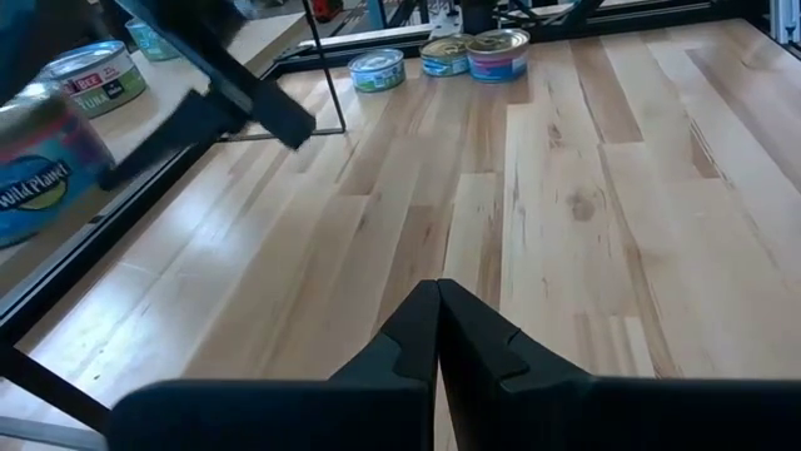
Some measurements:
Would you say the green-labelled tuna tin at <377, 68> is wider than 0.15 m? Reply YES or NO.
=> NO.
Please estimate how far the green-labelled tuna tin at <377, 68> lies from the gold-lidded tin at <443, 54>. Tell me briefly.
=> ~0.099 m
